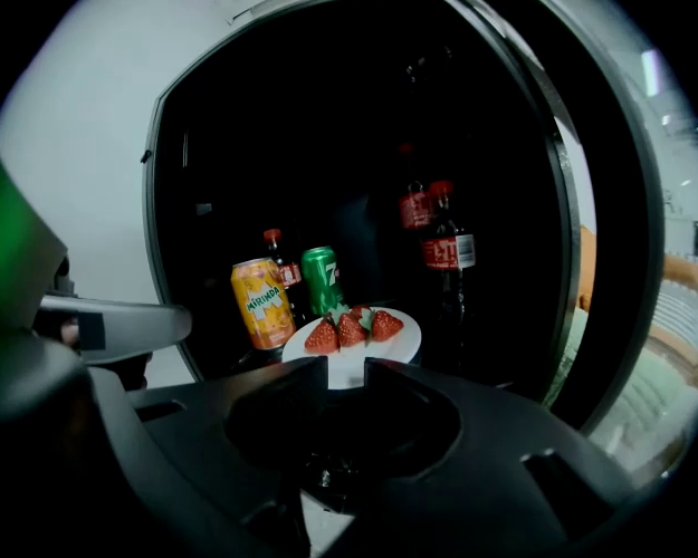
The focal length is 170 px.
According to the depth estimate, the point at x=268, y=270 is 20 centimeters from the camera.
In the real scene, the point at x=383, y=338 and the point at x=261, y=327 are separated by 15 centimeters, point to point.
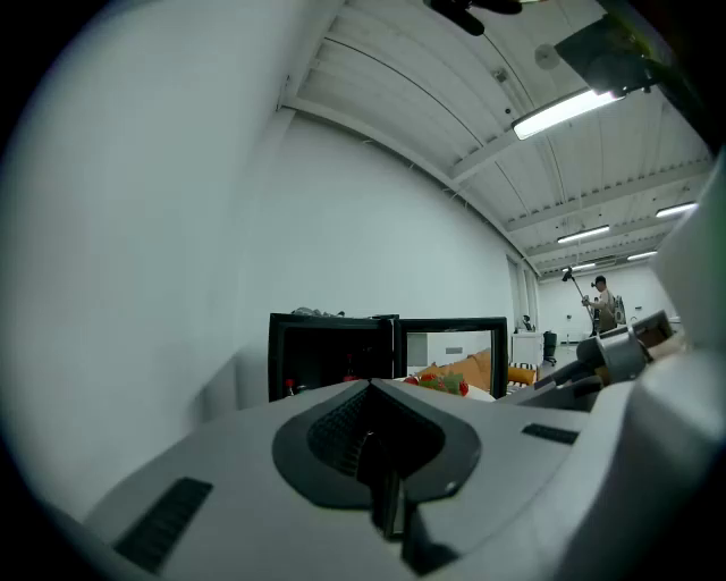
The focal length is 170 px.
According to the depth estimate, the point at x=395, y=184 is 158 centimeters from the camera.
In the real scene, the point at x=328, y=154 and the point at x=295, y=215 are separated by 74 centimeters, point to point.
